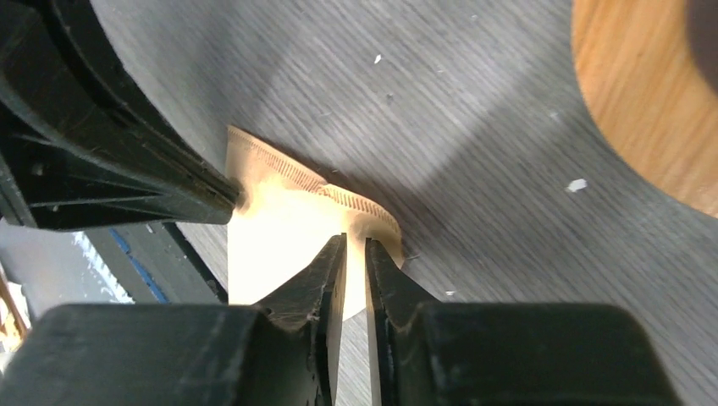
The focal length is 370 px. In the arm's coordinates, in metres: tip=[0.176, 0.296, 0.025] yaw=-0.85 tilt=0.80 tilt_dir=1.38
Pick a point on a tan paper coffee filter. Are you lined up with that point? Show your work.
Tan paper coffee filter: pixel (297, 211)
Spot straight below the gripper: (369, 236)
Error right in the picture: about -0.037 m
Error up in the picture: about 0.006 m
Picture right, in the arm's axes = (cos(yaw), sin(yaw)) = (cos(-0.85), sin(-0.85)) = (0.660, -0.751)
Picture up, in the arm's axes = (-sin(yaw), cos(yaw)) = (0.751, 0.660)
Move = error right * picture right + error up * picture up = -0.037 * (0.660, -0.751) + 0.006 * (0.751, 0.660) = (-0.020, 0.032) m
Target = tip + move = (0.176, 0.296) + (-0.020, 0.032) = (0.156, 0.328) m
Distance to move = sqrt((-0.020)^2 + 0.032^2) = 0.038 m
Lined up (within 0.02 m)? 0.038 >= 0.02, so no
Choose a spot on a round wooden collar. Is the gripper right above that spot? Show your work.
Round wooden collar: pixel (649, 95)
Spot straight below the gripper: (369, 236)
Error right in the picture: about 0.085 m
Error up in the picture: about 0.059 m
Picture right, in the arm's axes = (cos(yaw), sin(yaw)) = (cos(-0.85), sin(-0.85)) = (0.660, -0.751)
Picture up, in the arm's axes = (-sin(yaw), cos(yaw)) = (0.751, 0.660)
Move = error right * picture right + error up * picture up = 0.085 * (0.660, -0.751) + 0.059 * (0.751, 0.660) = (0.100, -0.025) m
Target = tip + move = (0.176, 0.296) + (0.100, -0.025) = (0.276, 0.271) m
Distance to move = sqrt(0.100^2 + (-0.025)^2) = 0.103 m
Lined up (within 0.02 m)? 0.103 >= 0.02, so no
